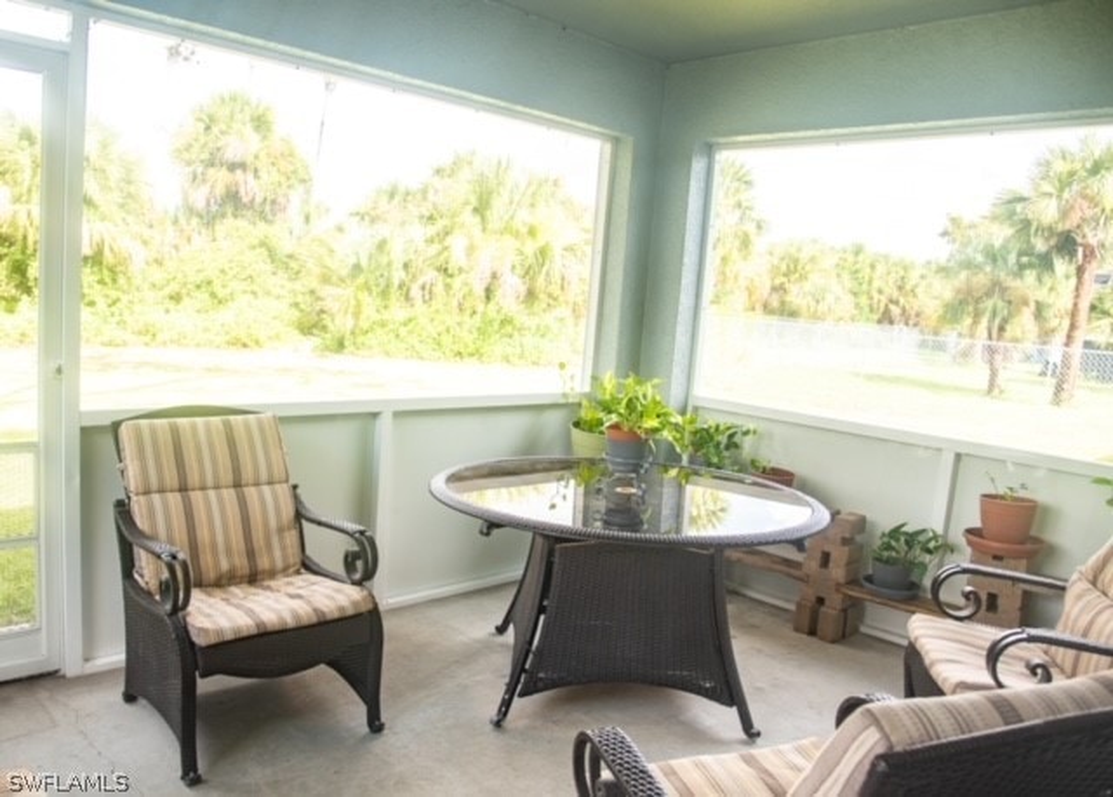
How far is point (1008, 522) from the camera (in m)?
3.387
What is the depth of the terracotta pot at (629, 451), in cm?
335.2
